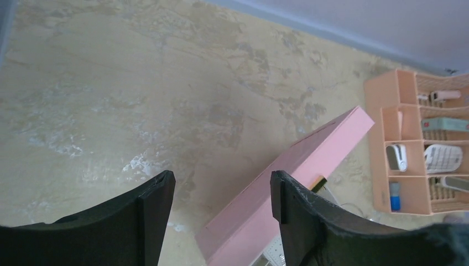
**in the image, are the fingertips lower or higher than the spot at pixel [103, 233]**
Higher

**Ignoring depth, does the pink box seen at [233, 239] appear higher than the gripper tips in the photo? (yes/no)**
No

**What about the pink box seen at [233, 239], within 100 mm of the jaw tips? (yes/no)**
Yes

